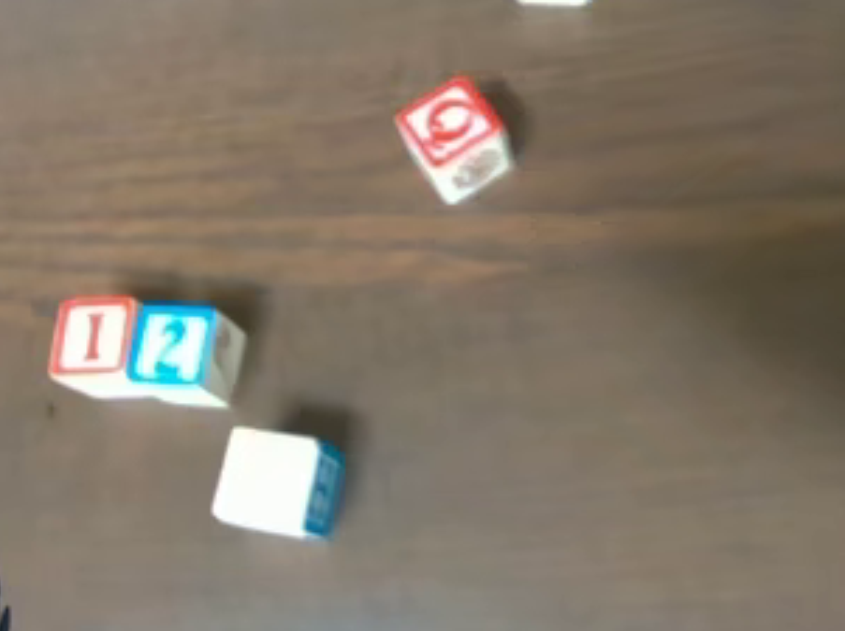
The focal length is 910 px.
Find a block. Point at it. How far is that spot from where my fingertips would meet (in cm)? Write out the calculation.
Where the fingertips would meet: pixel (424, 591), depth ≈ 9.5 cm
Block: pixel (282, 469), depth ≈ 29.6 cm
Ahead = object depth - fingertip depth = 29.6 - 9.5 = 20.1 cm
Right of the fingertips ≈ -4.7 cm
Down from the fingertips ≈ 3.4 cm
Total distance = √(ahead² + right² + down²) = √(20.1² + (-4.7)² + 3.4²) = 20.9 cm
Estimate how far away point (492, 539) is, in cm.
30.4
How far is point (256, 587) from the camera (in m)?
0.314
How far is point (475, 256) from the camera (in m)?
0.344
